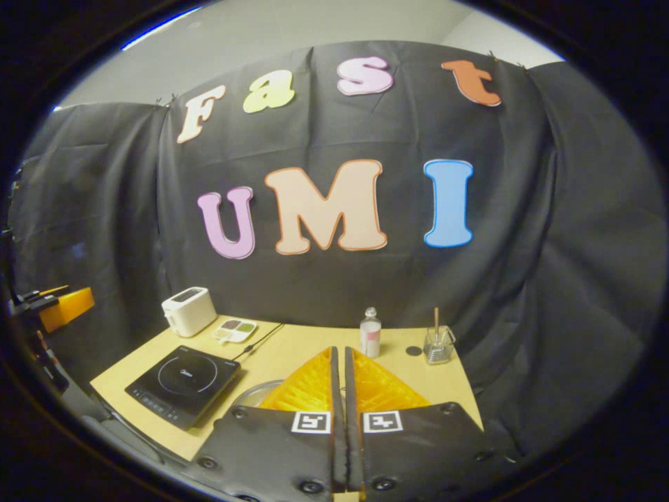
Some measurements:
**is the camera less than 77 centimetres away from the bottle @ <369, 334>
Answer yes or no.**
yes

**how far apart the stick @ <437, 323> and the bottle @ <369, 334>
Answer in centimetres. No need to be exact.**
Roughly 22 centimetres.

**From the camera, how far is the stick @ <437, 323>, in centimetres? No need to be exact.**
The camera is 61 centimetres from the stick @ <437, 323>.

